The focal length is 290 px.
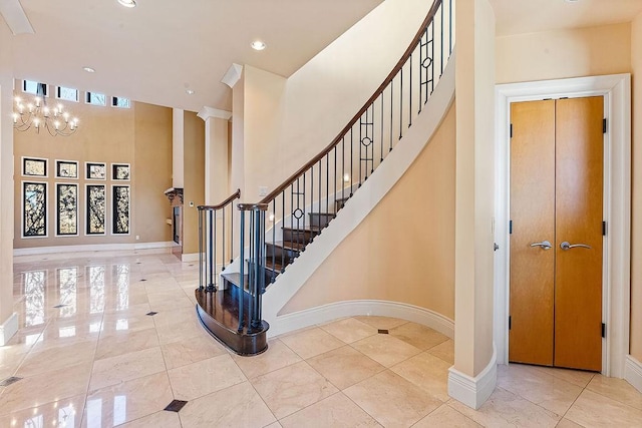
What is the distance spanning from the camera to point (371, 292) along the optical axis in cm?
347

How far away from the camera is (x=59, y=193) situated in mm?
8516

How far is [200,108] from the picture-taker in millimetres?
5801

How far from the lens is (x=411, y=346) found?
105 inches

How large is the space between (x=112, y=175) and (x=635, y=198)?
37.1ft

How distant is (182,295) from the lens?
14.2ft

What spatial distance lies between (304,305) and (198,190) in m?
5.34

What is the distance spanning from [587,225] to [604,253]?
0.76ft

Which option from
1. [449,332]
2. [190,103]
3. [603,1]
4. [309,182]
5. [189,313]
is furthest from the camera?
[190,103]

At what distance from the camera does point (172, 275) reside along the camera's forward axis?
5648 mm

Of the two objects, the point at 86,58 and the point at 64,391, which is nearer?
the point at 64,391

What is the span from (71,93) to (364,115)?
9202 millimetres

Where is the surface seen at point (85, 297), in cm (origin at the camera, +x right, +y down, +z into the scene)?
(-341, 121, 420)

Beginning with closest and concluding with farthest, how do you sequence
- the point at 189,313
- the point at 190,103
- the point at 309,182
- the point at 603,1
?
the point at 603,1 < the point at 189,313 < the point at 309,182 < the point at 190,103

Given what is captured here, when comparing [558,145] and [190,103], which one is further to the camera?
[190,103]

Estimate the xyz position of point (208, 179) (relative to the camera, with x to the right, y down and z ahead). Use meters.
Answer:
(-2.30, -0.70, 5.91)

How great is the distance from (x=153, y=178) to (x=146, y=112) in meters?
2.13

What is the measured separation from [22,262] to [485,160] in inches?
386

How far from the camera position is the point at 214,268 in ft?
15.8

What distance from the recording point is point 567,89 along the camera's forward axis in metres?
2.23

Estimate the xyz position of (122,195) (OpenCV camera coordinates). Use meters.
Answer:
(-6.31, -0.58, 9.23)

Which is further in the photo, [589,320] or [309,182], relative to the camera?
[309,182]

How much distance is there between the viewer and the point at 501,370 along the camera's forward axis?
90.4 inches
